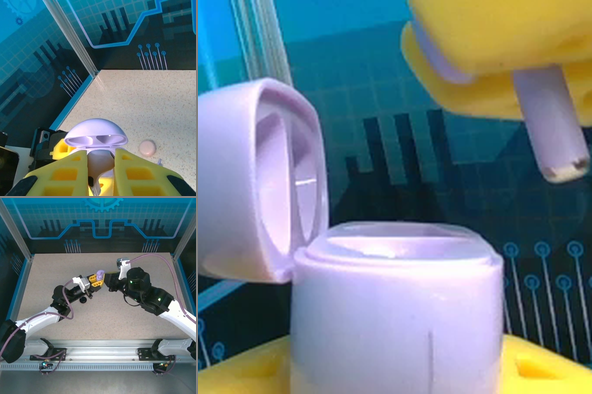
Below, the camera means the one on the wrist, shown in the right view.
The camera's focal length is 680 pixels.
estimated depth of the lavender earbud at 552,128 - 8 cm.
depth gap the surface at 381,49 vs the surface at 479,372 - 70 cm.
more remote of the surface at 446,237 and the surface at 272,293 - The surface at 272,293.
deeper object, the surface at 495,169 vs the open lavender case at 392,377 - The surface at 495,169.
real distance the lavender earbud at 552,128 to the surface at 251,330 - 78 cm.
